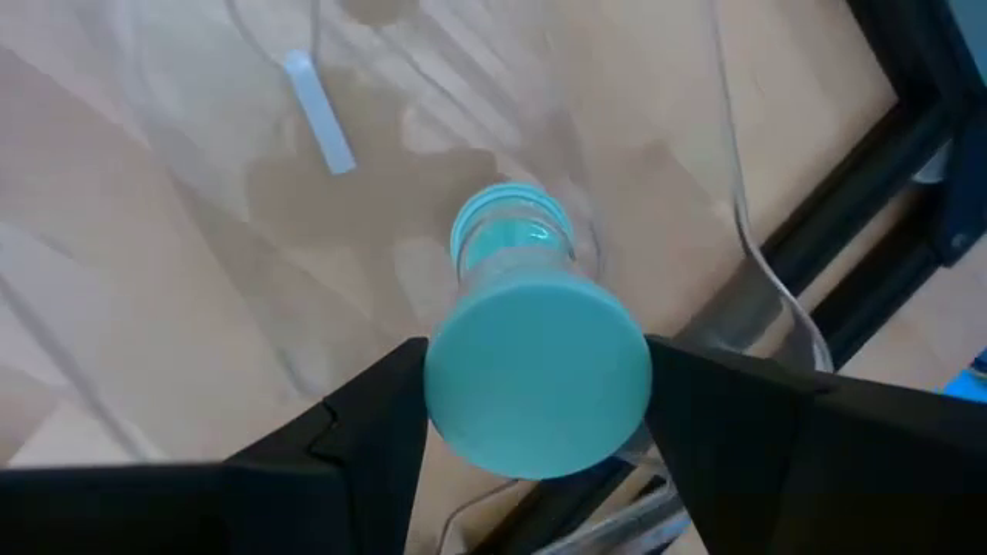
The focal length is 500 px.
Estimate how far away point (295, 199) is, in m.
0.186
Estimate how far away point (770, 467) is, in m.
0.063
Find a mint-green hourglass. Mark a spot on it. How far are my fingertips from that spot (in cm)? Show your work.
Where the fingertips would meet: at (540, 362), depth ≈ 10.9 cm
Mint-green hourglass: at (531, 363), depth ≈ 8.7 cm
Forward = object depth − fingertip depth = 8.7 − 10.9 = -2.2 cm
Right of the fingertips ≈ -0.4 cm
Down from the fingertips ≈ -0.4 cm
Total distance = √(forward² + right² + down²) = √((-2.2)² + (-0.4)² + (-0.4)²) = 2.3 cm
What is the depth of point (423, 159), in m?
0.193
